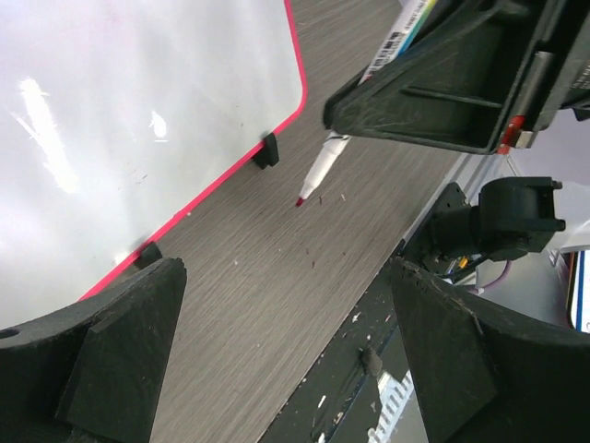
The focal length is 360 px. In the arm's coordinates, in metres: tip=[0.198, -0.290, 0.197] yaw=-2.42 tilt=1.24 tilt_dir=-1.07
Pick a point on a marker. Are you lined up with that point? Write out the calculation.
Marker: pixel (412, 17)
Going straight down, the gripper lands at: (171, 301)
Offset right in the image ~ 0.036 m
Offset up in the image ~ 0.107 m
Image right, in the arm's axes = (cos(yaw), sin(yaw)) = (cos(-2.42), sin(-2.42)) = (-0.751, -0.661)
Image up, in the arm's axes = (-sin(yaw), cos(yaw)) = (0.661, -0.751)
Move = offset right * image right + offset up * image up = 0.036 * (-0.751, -0.661) + 0.107 * (0.661, -0.751) = (0.044, -0.104) m
Goal = tip + move = (0.198, -0.290) + (0.044, -0.104) = (0.242, -0.394) m
Distance to move = sqrt(0.044**2 + (-0.104)**2) = 0.113 m
Lined up (within 0.02 m)? 0.113 >= 0.02, so no
